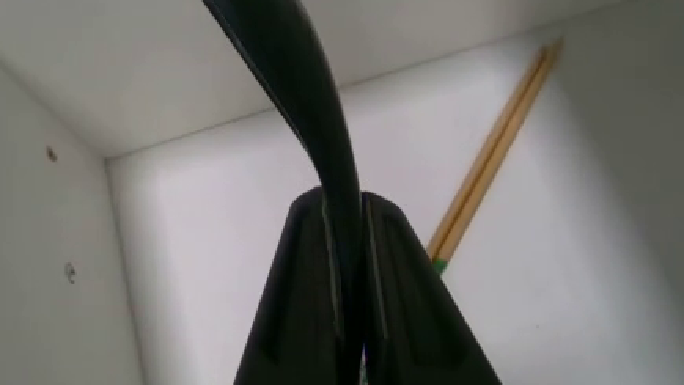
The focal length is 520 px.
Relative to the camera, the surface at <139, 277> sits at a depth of 28.9cm.
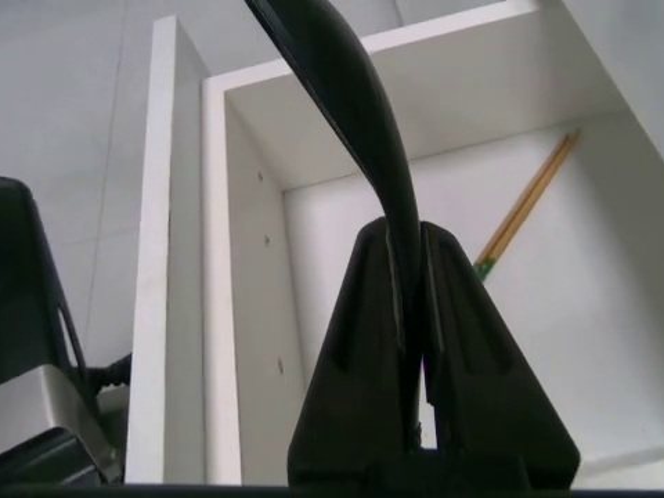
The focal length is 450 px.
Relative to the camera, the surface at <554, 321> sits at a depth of 34.2cm.
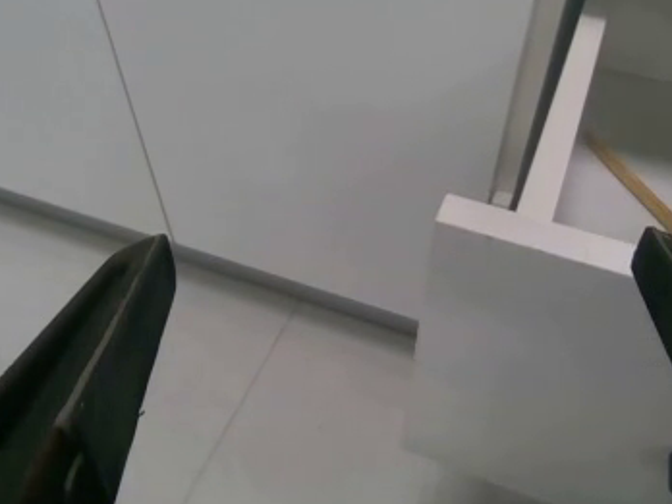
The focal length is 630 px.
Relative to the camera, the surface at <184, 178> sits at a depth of 67.5cm.
